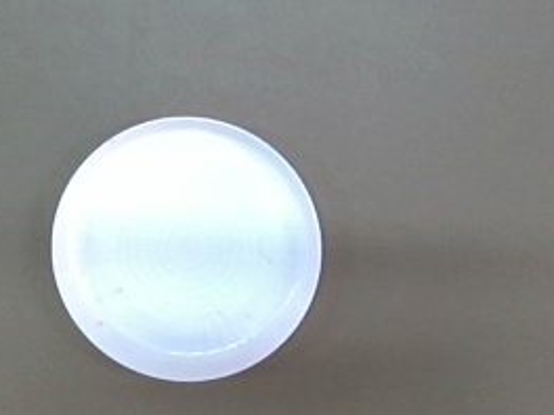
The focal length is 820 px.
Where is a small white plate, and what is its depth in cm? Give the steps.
Pixel: (183, 233)
Opposite edges: (53, 249), (320, 249)
Apparent span = 320 - 53 = 267 px
Physical span: about 18.3 cm
Distance = focal length * physical span / apparent span = 820 * 18.3 / 267 = 56.2 cm
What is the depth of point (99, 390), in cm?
58.9
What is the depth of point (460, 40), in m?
0.550
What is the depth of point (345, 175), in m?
0.565
